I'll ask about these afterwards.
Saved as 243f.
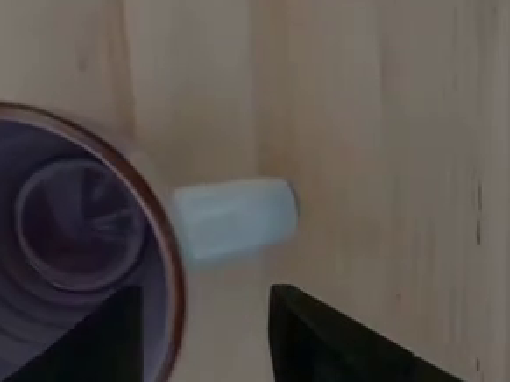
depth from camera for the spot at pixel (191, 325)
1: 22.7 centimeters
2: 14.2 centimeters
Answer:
1: 22.7 centimeters
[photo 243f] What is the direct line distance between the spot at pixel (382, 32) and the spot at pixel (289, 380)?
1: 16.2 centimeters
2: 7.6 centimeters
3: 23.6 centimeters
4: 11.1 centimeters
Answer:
1: 16.2 centimeters
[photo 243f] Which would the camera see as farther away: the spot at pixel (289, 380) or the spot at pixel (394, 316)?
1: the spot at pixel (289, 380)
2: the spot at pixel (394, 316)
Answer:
2: the spot at pixel (394, 316)
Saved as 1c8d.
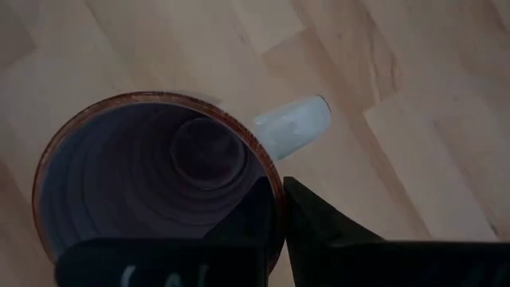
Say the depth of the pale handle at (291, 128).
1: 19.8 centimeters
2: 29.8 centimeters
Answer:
1: 19.8 centimeters
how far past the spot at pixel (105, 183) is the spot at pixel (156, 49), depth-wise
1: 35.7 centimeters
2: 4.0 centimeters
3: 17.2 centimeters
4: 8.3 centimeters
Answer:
4: 8.3 centimeters
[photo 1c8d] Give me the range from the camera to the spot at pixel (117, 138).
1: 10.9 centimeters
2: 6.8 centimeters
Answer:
1: 10.9 centimeters
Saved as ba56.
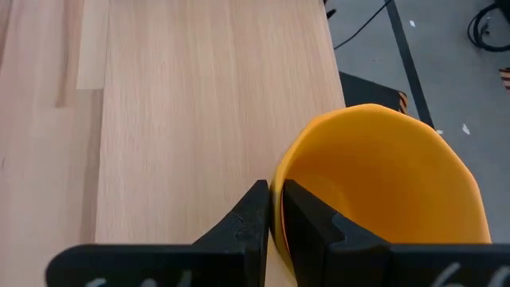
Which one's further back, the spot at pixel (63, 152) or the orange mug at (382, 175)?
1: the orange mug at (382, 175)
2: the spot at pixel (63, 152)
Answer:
2: the spot at pixel (63, 152)
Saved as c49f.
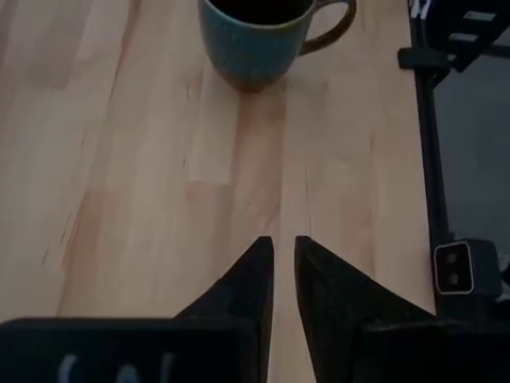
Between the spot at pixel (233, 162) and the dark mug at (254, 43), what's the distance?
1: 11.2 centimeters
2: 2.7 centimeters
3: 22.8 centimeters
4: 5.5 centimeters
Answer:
1: 11.2 centimeters
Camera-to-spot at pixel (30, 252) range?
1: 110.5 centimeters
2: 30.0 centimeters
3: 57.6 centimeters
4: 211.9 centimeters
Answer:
2: 30.0 centimeters
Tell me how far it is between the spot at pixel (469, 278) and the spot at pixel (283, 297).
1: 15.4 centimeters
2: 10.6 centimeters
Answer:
1: 15.4 centimeters
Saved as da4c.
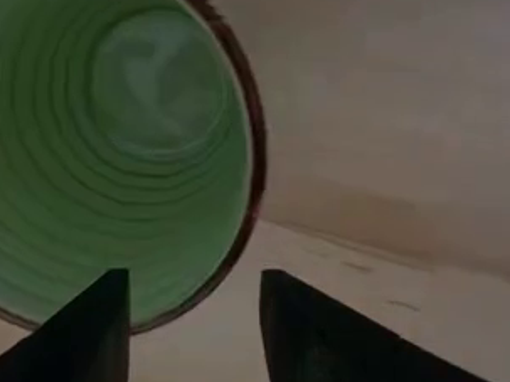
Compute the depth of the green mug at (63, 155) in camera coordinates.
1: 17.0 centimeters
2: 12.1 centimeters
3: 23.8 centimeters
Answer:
1: 17.0 centimeters
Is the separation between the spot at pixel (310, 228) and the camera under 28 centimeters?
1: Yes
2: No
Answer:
1: Yes
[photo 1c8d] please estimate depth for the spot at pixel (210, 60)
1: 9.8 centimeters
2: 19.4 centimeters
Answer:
2: 19.4 centimeters
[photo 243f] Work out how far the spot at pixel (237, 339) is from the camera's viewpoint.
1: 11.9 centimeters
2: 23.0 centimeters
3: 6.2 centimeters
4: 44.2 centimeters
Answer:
2: 23.0 centimeters
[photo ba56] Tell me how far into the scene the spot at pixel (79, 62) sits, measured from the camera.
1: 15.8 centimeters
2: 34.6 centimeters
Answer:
2: 34.6 centimeters
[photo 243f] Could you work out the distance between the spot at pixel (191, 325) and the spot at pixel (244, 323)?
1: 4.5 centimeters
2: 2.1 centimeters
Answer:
2: 2.1 centimeters
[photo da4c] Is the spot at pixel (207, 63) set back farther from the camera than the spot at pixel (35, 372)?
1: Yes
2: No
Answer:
1: Yes
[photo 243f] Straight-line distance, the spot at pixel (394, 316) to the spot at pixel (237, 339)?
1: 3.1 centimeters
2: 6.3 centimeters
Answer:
2: 6.3 centimeters
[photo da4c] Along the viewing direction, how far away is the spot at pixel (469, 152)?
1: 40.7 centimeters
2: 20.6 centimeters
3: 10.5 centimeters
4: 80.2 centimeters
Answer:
2: 20.6 centimeters
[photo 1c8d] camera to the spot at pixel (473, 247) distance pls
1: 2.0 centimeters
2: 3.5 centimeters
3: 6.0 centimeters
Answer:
2: 3.5 centimeters
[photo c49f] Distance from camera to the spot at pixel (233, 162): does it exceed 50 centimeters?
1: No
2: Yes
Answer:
1: No
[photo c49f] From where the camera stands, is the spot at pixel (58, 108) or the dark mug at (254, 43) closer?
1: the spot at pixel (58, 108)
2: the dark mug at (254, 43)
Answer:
2: the dark mug at (254, 43)
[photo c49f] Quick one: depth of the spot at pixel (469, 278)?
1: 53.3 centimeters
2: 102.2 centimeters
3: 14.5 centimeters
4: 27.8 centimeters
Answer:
4: 27.8 centimeters
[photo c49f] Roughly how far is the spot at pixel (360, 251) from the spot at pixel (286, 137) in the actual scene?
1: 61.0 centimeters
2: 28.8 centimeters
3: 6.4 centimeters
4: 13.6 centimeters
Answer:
4: 13.6 centimeters
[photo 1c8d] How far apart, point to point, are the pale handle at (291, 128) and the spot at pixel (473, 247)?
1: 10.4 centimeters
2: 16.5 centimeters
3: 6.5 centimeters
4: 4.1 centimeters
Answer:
2: 16.5 centimeters
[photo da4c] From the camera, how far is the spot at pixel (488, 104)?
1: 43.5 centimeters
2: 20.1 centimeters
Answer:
2: 20.1 centimeters
